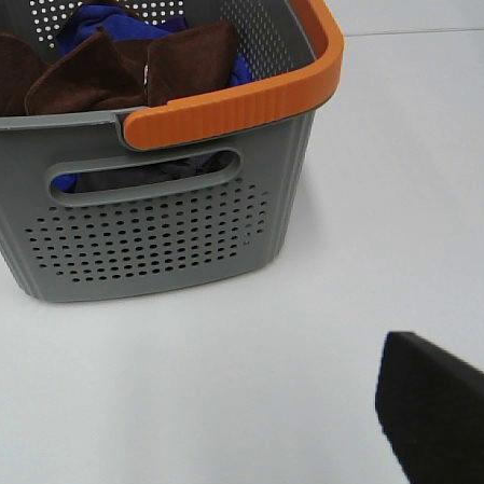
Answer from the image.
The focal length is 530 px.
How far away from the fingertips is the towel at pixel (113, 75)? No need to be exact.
408 mm.

